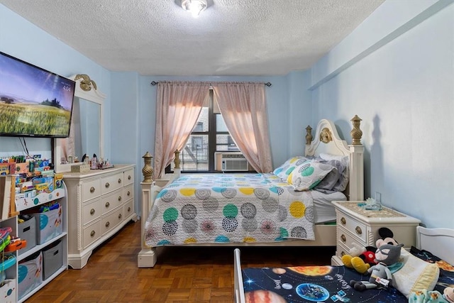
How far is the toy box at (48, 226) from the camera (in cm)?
212.5
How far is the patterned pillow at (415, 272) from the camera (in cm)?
123.7
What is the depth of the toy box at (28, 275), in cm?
191.0
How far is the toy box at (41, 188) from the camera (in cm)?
205.7
